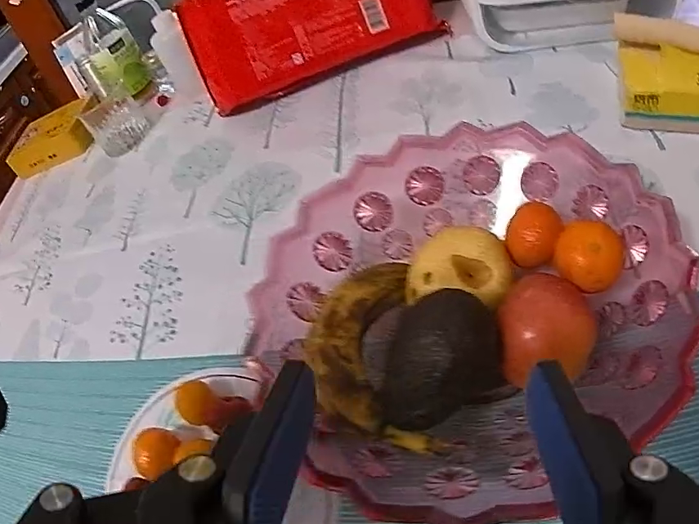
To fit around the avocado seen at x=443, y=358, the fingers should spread 6.1 centimetres.
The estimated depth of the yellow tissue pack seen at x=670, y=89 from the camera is 38.0 centimetres.
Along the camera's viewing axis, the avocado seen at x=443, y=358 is 24.6 centimetres out.
